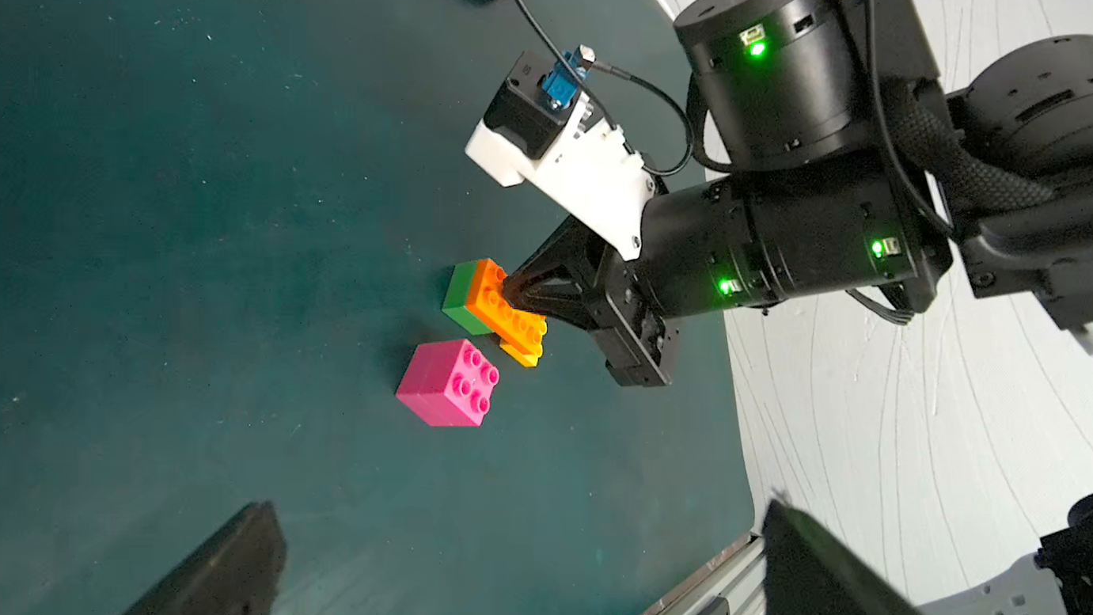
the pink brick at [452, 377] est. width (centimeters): 4.5
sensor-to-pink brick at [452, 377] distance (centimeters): 26.5
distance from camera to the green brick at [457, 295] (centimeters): 31.5
